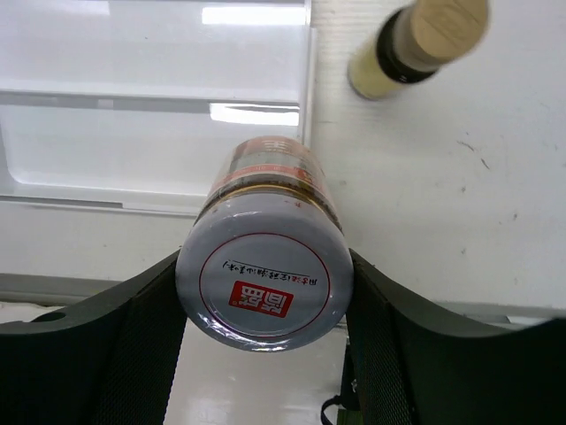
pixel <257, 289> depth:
5 inches
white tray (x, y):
<150, 115>
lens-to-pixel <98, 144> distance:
12 inches
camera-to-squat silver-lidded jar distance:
5 inches
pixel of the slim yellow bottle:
<416, 44>
